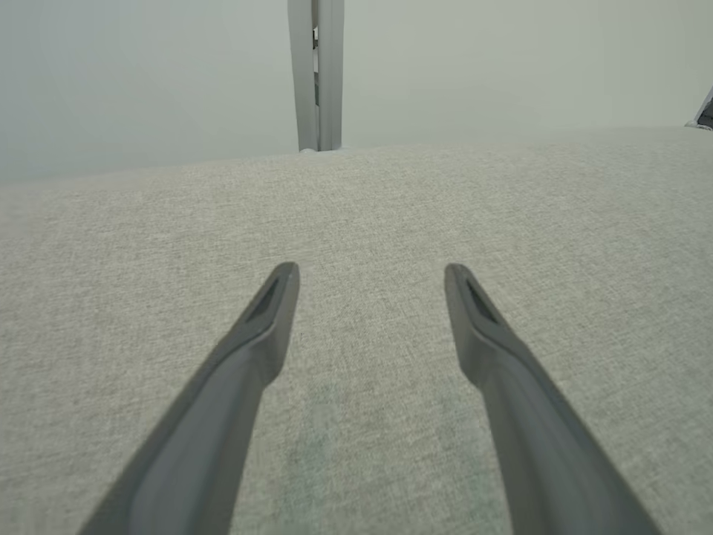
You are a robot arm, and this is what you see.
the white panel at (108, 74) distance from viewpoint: 46.2 centimeters.
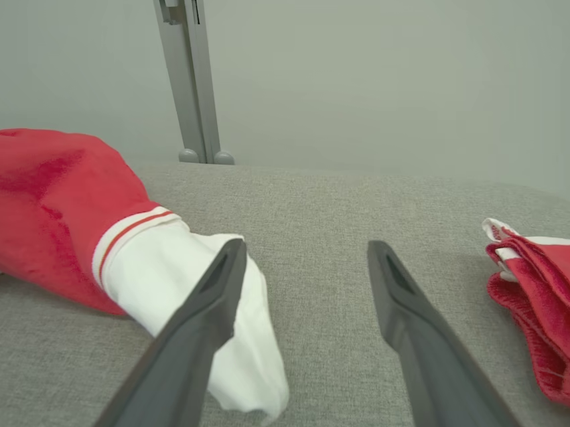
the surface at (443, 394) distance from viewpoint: 6.3 centimeters.
